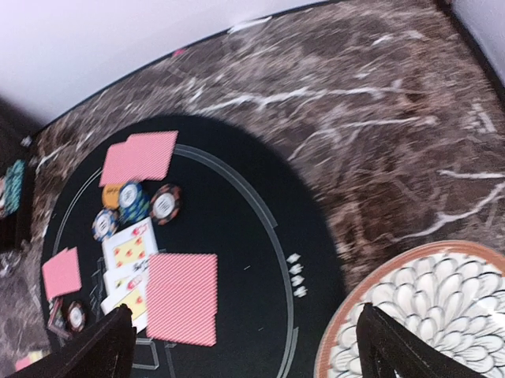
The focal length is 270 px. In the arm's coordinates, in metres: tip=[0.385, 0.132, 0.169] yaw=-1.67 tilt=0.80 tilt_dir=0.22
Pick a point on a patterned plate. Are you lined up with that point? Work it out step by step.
Patterned plate: pixel (443, 287)
Where the gripper would land if lowered straight down: (298, 293)
Error right in the picture: about 0.133 m
Error up in the picture: about -0.006 m (measured parallel to the ground, though from here the point appears above the landing spot)
Picture right, in the arm's axes = (cos(yaw), sin(yaw)) = (cos(-1.67), sin(-1.67)) = (-0.099, -0.995)
Picture up, in the arm's axes = (-sin(yaw), cos(yaw)) = (0.995, -0.099)
Move = error right * picture right + error up * picture up = 0.133 * (-0.099, -0.995) + (-0.006) * (0.995, -0.099) = (-0.019, -0.132) m
Goal = tip + move = (0.385, 0.132) + (-0.019, -0.132) = (0.366, 0.000) m
Length of the move = sqrt((-0.019)^2 + (-0.132)^2) = 0.133 m
Lined up (within 0.02 m)? 0.133 >= 0.02, so no
